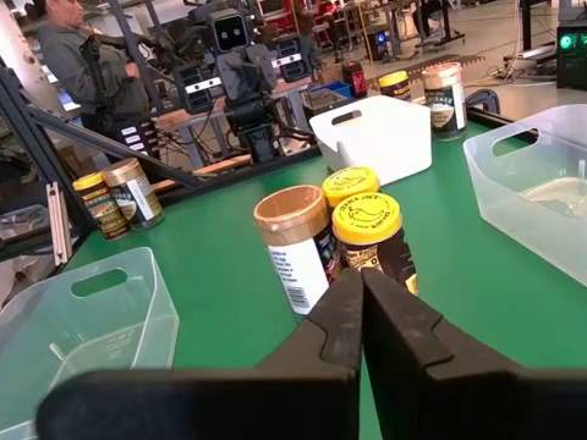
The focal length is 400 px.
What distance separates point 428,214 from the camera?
45.4cm

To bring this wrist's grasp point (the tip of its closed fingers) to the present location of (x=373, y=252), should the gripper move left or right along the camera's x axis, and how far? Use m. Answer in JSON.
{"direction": "right", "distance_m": 0.037}

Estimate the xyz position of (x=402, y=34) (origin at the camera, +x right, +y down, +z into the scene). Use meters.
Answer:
(1.378, -2.326, 4.839)

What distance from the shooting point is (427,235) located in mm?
421

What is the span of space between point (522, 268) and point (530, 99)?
3414mm

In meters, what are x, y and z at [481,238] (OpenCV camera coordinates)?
(0.189, 0.019, 0.385)

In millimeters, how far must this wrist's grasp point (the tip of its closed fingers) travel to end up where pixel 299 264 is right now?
208

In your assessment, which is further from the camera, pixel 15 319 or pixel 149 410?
pixel 15 319

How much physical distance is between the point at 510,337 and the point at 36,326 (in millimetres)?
442

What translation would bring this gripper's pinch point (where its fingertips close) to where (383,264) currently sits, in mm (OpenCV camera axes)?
(45, 14, 165)

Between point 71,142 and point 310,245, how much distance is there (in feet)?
1.896

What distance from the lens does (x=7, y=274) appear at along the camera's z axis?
2.211 feet

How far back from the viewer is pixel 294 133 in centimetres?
79.8

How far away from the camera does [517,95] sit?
3223mm

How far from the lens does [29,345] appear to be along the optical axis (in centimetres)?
40.9

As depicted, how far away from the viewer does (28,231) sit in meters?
0.735

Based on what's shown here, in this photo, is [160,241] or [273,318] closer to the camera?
[273,318]

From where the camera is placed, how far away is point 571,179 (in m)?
0.416

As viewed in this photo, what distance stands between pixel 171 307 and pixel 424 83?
0.494 metres

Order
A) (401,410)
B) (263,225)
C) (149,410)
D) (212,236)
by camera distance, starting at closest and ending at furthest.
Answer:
(149,410), (401,410), (263,225), (212,236)

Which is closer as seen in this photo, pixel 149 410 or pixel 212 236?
pixel 149 410

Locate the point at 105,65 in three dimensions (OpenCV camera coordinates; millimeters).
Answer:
(-971, -804, 2108)

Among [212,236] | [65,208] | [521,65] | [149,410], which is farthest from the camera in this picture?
[521,65]

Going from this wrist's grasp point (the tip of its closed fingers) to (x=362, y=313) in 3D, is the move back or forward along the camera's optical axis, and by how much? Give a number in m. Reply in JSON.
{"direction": "back", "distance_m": 0.031}

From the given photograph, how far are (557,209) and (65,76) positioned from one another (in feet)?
7.488

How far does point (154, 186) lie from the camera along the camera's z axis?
0.814m

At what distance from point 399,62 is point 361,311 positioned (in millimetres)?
5251
